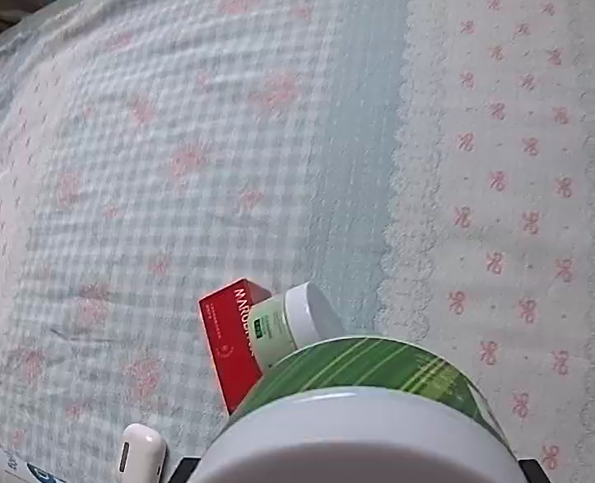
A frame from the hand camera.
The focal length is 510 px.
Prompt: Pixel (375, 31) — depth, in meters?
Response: Pixel (375, 31) has a depth from the camera of 0.415 meters.

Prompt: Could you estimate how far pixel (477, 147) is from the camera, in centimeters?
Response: The depth of pixel (477, 147) is 34.1 centimeters.

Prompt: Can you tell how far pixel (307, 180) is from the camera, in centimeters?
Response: The estimated depth of pixel (307, 180) from the camera is 38.8 centimeters.

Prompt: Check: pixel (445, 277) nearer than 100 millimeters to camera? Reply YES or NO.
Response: NO

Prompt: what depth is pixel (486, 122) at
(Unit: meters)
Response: Along the camera's viewing axis, pixel (486, 122) is 0.345 meters out.

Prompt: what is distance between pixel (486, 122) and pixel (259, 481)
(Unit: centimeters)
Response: The Euclidean distance from pixel (486, 122) to pixel (259, 481) measures 33.6 centimeters.

